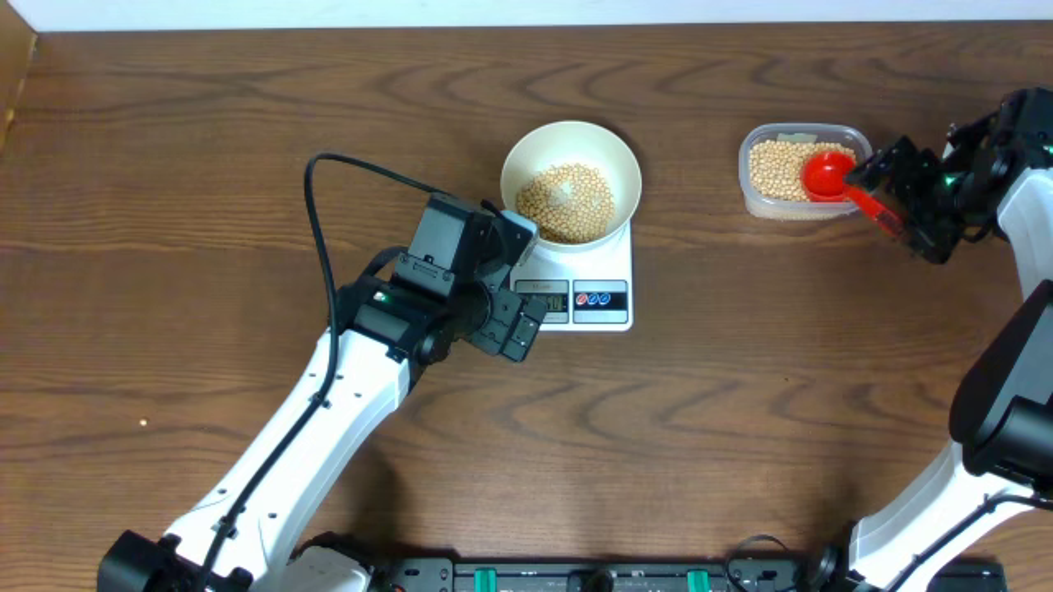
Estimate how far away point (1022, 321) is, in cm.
49.2
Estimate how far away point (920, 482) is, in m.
0.608
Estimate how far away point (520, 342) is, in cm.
72.2
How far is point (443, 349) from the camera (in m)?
0.578
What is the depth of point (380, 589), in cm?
70.4
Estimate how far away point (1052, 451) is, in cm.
48.8
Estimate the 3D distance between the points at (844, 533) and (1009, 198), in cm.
33.6
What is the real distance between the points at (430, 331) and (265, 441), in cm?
14.0
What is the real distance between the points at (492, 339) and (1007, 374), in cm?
41.0
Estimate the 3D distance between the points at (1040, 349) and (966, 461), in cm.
9.7
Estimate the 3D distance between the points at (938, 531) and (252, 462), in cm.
51.1
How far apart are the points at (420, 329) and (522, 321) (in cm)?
20.0
